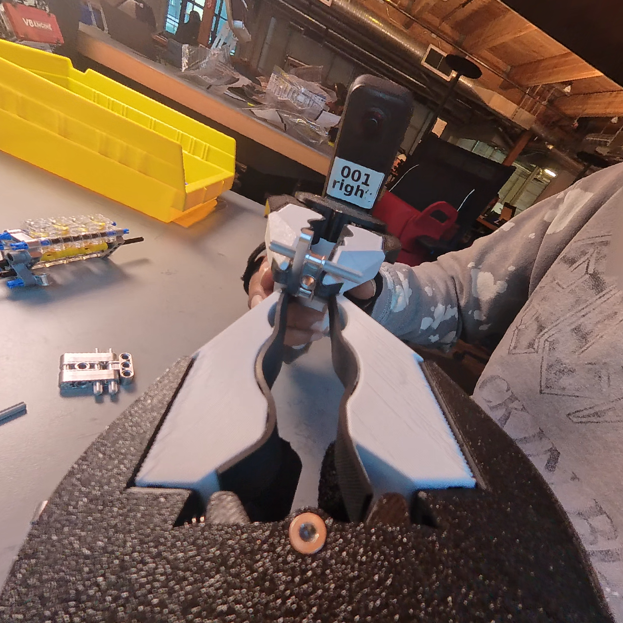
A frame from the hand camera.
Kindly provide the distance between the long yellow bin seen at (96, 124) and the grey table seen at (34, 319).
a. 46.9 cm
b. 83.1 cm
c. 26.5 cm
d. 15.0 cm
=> c
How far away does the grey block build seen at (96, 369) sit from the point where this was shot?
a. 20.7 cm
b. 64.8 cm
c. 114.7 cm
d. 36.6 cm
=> a
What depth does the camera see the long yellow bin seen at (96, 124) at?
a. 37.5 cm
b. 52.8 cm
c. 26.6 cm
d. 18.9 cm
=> a
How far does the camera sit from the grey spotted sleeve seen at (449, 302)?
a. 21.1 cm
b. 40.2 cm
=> b
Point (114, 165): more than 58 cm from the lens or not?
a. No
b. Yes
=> a
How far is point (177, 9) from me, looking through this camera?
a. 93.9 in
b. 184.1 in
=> b
